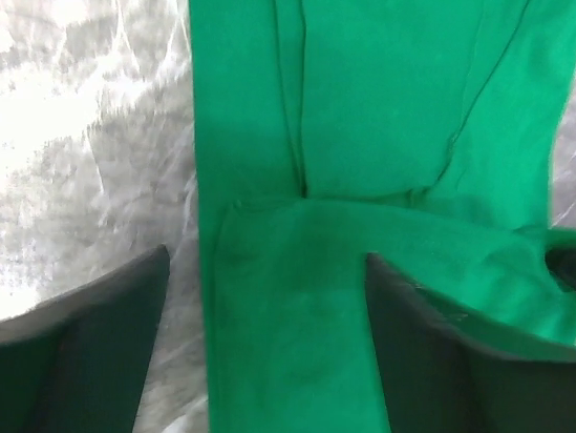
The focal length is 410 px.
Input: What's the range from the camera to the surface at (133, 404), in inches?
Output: 4.6 inches
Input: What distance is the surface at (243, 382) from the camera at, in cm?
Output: 20.0 centimeters
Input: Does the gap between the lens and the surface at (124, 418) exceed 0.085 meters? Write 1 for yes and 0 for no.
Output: 1
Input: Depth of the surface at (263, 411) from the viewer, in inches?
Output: 8.1 inches
